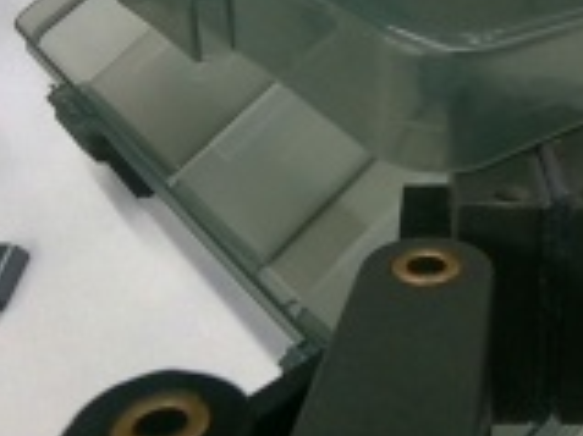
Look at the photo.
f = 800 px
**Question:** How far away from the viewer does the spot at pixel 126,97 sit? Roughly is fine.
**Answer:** ~22 cm

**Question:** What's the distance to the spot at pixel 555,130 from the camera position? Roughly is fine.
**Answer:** ~9 cm

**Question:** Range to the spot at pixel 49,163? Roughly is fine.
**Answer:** ~27 cm

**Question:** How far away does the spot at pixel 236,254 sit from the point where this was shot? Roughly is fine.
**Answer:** ~16 cm

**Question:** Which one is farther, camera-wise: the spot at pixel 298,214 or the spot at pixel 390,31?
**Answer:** the spot at pixel 298,214

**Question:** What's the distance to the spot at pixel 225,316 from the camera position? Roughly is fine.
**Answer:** ~21 cm

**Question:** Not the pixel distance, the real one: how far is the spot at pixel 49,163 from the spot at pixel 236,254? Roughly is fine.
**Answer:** ~13 cm

